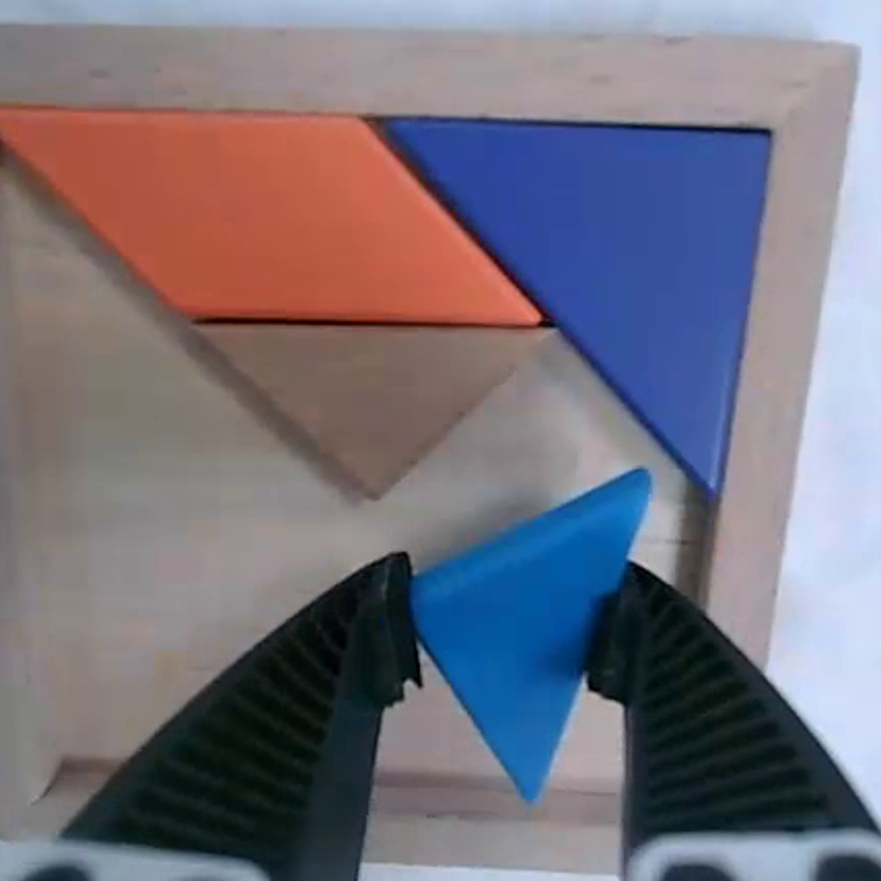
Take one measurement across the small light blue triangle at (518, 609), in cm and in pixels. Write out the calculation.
Physical span ≈ 2.5 cm
Opposite edges: (418, 572), (590, 637)
Span in the image = √((590 - 418)² + (637 - 572)²) = 184 px
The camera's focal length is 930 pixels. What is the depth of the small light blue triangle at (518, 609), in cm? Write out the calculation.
Depth = focal length · physical span / span in the image = 930 · 2.5 / 184 = 12.6 cm
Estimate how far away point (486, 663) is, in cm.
12.7
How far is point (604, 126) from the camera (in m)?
0.118
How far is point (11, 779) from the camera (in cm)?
15.3
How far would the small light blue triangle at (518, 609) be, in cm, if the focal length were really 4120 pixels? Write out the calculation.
Depth = focal length · physical span / span in the image = 4120 · 2.5 / 184 = 56.0 cm
